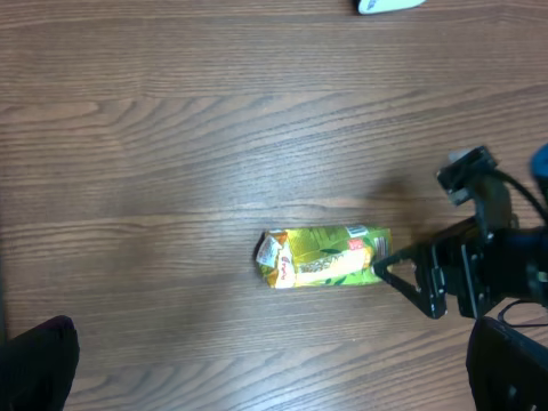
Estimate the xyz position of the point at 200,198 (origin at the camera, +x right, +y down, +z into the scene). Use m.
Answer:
(-0.079, -0.008, 0.397)

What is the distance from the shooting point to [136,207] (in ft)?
1.267

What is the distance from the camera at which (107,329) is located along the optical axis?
378 mm

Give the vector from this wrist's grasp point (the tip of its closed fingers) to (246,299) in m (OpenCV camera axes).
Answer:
(-0.028, 0.068, 0.306)

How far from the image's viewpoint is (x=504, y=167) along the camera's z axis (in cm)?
45.5

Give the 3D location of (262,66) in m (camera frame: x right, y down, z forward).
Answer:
(-0.014, -0.154, 0.412)

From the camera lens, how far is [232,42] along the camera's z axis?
0.408 metres

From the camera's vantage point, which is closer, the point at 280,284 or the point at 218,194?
the point at 280,284

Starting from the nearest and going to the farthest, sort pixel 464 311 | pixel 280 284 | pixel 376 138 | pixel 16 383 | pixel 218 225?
pixel 16 383
pixel 464 311
pixel 280 284
pixel 218 225
pixel 376 138

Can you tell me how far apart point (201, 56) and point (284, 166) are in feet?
0.492

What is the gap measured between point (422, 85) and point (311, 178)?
0.178 meters

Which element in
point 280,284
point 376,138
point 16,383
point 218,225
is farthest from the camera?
point 376,138

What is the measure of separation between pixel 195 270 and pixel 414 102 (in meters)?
0.318

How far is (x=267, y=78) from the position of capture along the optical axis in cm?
41.3

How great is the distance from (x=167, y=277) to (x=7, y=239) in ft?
0.537

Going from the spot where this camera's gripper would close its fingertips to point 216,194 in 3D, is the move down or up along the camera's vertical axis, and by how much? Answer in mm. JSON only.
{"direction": "up", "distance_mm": 46}

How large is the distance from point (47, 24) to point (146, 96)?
0.125 metres

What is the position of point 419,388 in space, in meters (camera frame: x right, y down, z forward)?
(0.168, 0.212, 0.429)

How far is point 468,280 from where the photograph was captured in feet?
0.945

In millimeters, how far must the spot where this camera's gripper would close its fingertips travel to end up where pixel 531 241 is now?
261

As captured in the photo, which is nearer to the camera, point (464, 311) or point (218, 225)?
point (464, 311)

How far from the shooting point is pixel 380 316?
0.424 meters

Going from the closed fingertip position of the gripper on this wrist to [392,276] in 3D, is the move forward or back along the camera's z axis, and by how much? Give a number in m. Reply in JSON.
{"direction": "forward", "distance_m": 0.258}

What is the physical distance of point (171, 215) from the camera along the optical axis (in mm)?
392

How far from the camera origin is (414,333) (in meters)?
0.430

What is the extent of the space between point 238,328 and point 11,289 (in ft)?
0.763

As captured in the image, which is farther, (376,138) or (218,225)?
(376,138)
